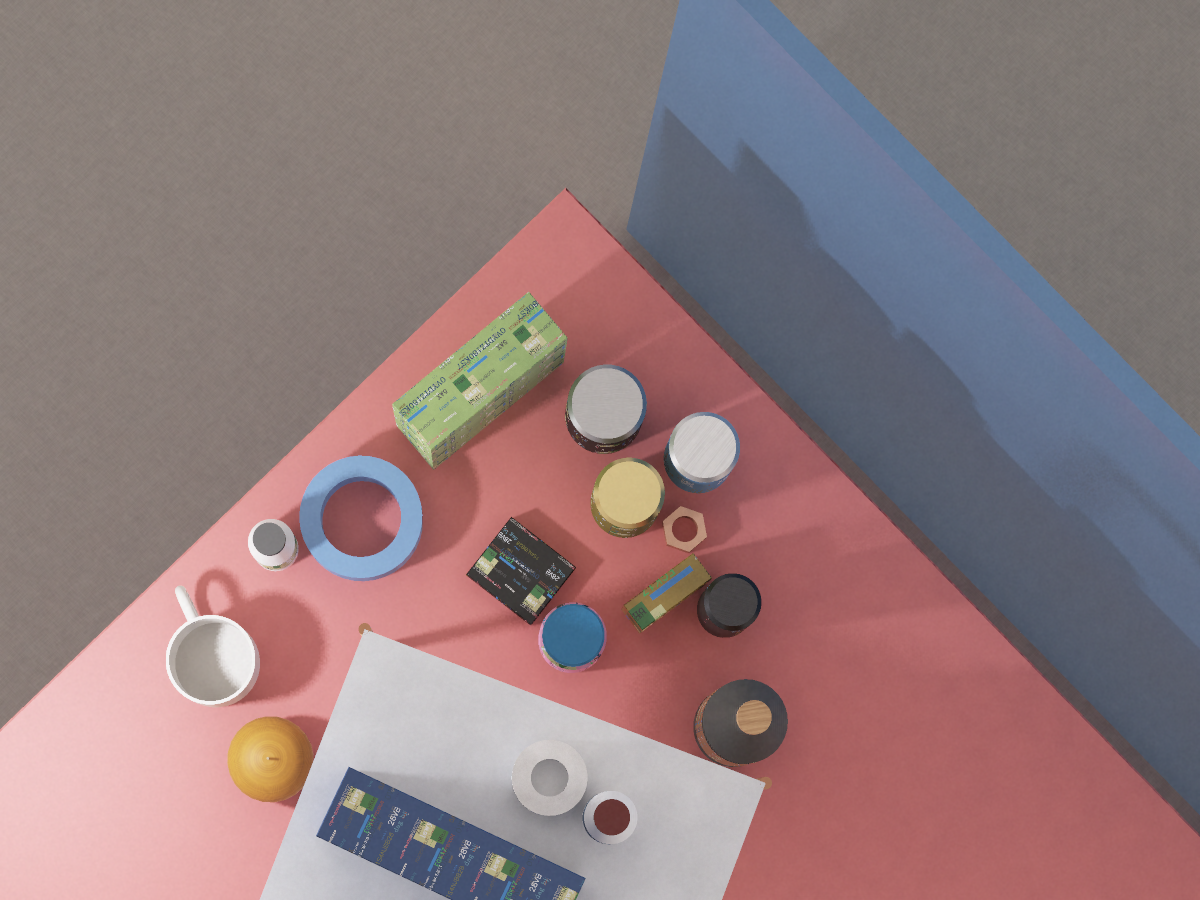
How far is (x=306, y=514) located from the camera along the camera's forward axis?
3747 mm

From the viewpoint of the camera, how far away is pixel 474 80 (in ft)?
15.70

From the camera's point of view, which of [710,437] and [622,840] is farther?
[710,437]

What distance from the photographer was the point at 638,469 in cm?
368.6

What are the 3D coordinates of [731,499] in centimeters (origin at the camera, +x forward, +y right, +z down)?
(380.8, 12.6, 4.7)

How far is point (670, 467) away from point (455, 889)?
63.1 cm

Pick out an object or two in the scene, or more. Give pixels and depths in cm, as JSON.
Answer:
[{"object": "box", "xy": [437, 847], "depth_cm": 324.1}]

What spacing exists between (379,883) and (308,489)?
49.8 cm

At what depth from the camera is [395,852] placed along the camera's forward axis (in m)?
3.24

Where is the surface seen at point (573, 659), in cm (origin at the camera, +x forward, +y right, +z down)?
(369.4, -2.5, 19.4)

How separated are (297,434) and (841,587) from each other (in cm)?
111.6

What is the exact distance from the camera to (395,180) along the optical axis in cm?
477.1

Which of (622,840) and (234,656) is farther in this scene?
(234,656)

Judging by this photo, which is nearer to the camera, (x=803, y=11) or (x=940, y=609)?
(x=940, y=609)

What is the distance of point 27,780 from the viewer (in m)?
3.76

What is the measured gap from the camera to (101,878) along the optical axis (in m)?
3.76

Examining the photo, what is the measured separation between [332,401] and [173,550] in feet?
0.85

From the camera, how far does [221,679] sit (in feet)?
12.38
